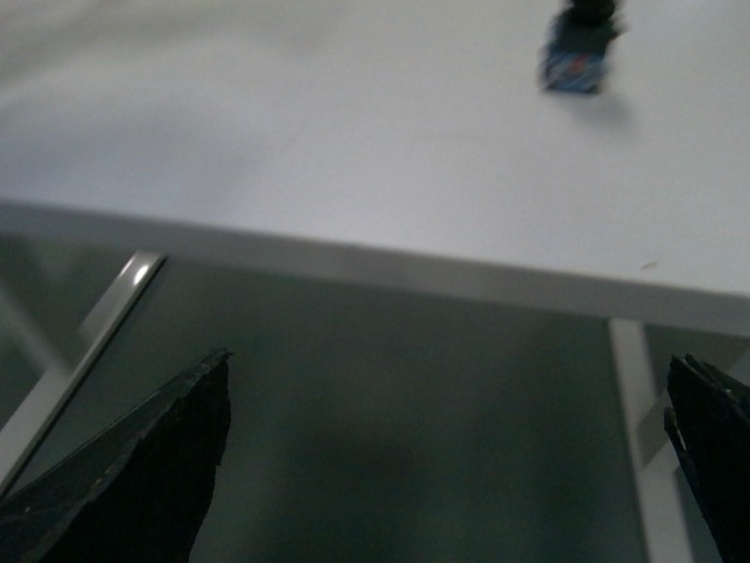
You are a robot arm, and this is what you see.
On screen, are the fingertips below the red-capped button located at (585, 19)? yes
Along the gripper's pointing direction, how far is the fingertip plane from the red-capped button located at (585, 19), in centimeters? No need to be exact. 25 cm
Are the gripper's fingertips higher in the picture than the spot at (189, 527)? yes
